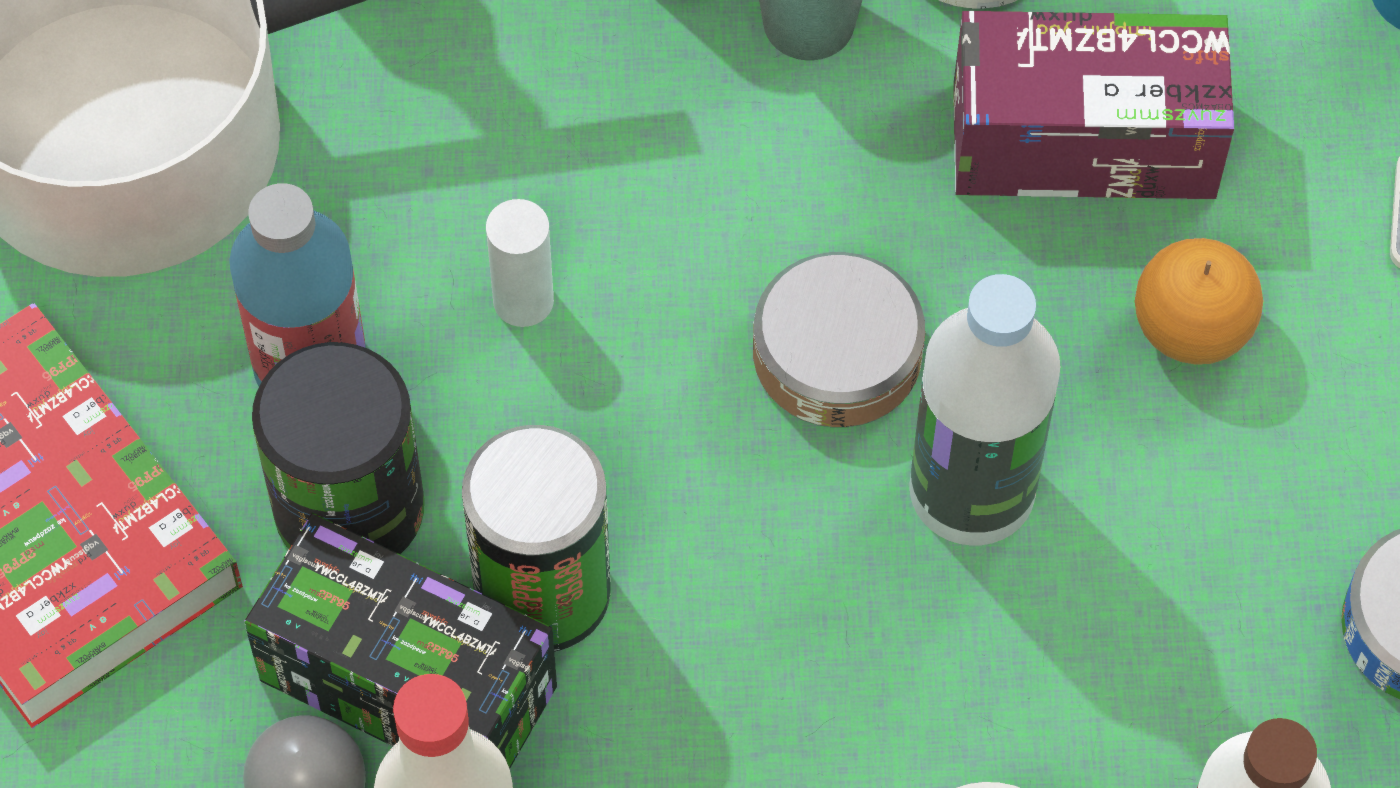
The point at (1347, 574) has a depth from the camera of 1.79 m.
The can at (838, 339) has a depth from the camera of 1.81 m.
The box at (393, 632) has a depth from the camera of 1.69 m.
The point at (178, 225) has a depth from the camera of 1.83 m.
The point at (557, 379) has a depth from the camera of 1.84 m.
